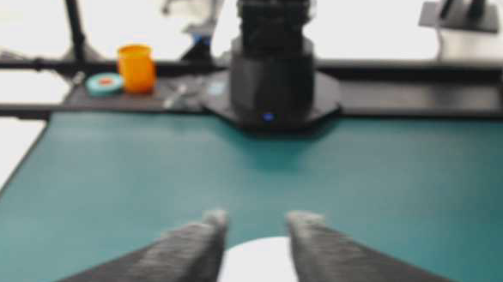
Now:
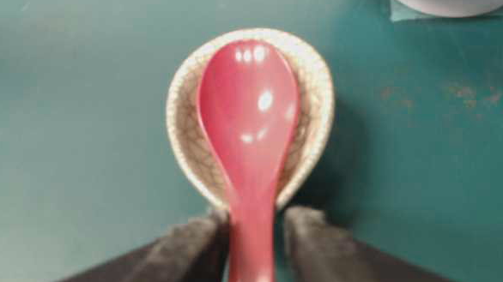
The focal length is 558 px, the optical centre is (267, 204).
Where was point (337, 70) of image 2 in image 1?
out of view
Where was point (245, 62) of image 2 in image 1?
out of view
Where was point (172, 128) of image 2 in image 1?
out of view
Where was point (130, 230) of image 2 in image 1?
out of view
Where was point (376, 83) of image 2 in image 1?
out of view
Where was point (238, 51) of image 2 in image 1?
out of view
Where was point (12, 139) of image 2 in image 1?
out of view
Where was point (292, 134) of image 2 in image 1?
out of view
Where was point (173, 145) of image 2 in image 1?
out of view
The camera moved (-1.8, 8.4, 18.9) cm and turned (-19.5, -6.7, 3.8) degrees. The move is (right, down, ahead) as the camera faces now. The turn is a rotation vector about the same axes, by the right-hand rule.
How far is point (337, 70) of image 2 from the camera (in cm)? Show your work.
Same point in image 1: out of view, so can't triangulate
Depth ≈ 24.9 cm
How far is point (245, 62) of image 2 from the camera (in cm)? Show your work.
Same point in image 1: out of view, so can't triangulate
Depth ≈ 21.3 cm
